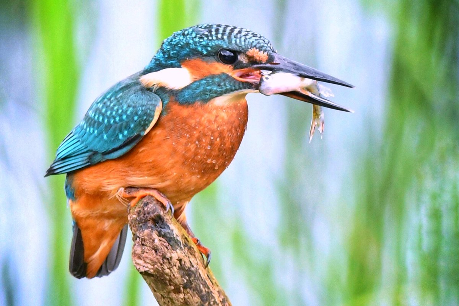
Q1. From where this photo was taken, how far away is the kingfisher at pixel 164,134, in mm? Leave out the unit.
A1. 328

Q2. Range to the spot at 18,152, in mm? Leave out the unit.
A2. 459

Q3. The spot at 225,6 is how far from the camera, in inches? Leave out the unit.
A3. 18.3

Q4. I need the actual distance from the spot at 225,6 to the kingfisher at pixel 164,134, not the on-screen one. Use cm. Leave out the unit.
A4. 16.1

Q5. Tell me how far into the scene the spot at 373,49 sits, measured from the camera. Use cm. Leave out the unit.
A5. 45.9

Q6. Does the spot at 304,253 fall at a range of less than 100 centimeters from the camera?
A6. Yes.

